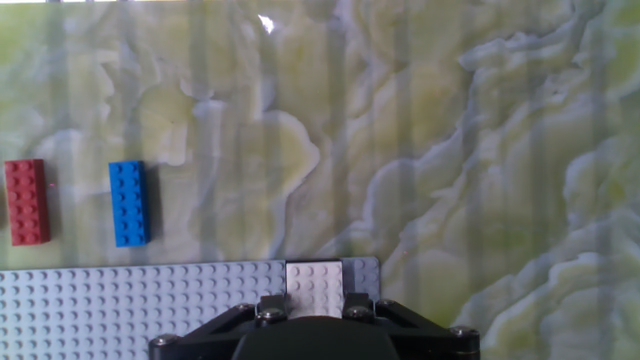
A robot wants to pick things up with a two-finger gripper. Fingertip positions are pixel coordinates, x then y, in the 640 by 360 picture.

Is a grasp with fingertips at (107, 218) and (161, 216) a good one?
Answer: Yes

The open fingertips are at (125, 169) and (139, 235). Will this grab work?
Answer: No

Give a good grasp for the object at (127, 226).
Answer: [[98, 205], [166, 199]]

